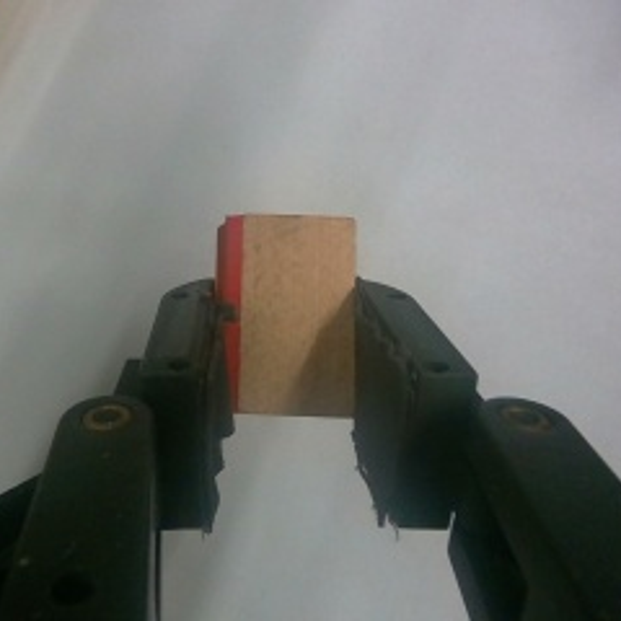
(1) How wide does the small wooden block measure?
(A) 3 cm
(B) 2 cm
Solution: B
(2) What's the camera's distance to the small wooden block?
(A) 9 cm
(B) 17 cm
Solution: A
